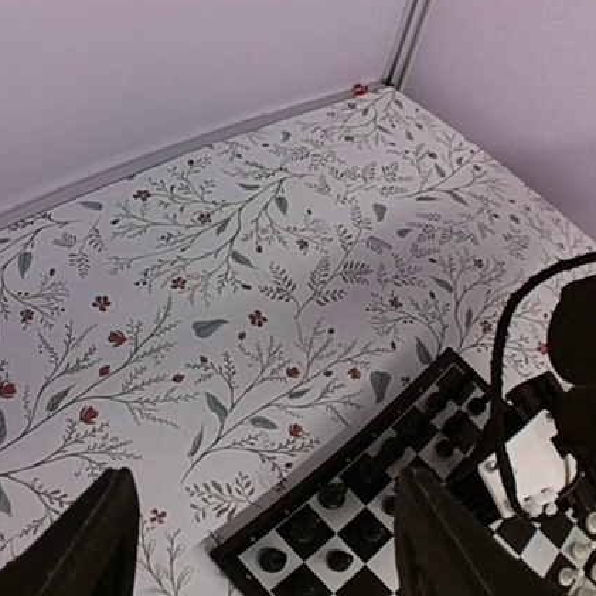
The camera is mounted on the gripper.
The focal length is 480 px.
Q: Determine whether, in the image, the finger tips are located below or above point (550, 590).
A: Above
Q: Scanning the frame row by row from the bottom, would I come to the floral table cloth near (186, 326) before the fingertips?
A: No
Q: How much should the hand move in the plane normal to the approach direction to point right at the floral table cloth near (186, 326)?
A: 7.0 centimeters to the left, 15.3 centimeters down
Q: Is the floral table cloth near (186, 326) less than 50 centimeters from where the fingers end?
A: Yes
